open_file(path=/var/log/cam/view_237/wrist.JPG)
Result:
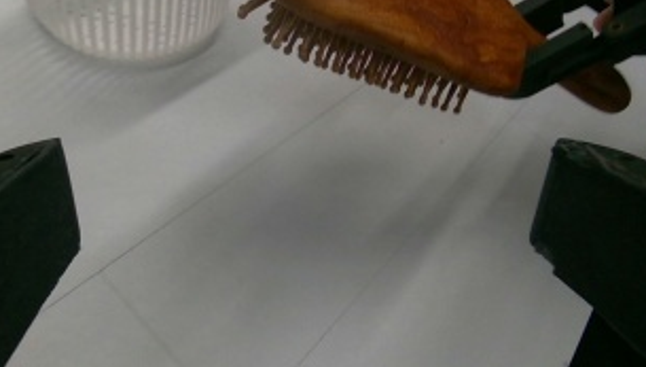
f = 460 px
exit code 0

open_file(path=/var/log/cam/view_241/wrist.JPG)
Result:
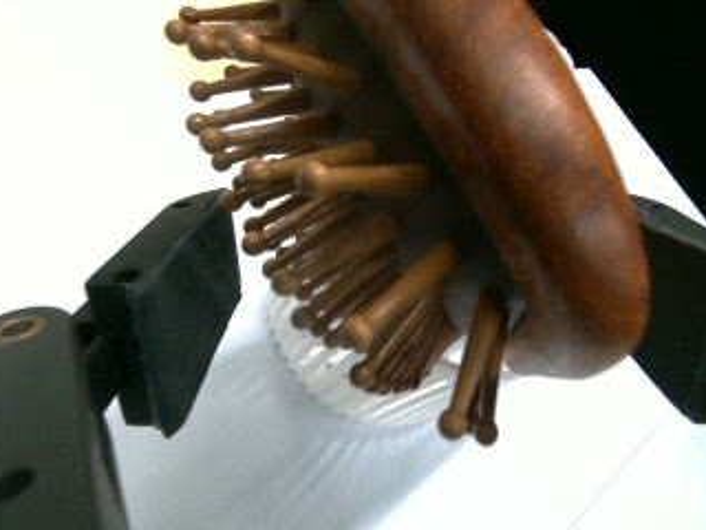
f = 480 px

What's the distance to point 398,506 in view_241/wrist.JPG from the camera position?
Close to 20.3 centimeters.

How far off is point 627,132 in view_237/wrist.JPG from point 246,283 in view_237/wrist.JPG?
approx 36.8 centimeters

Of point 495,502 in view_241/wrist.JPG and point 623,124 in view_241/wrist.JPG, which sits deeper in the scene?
Looks like point 623,124 in view_241/wrist.JPG.

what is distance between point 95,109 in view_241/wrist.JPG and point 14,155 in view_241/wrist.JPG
4.4 centimeters or so.

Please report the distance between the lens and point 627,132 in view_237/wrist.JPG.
About 42.0 centimeters from the camera.

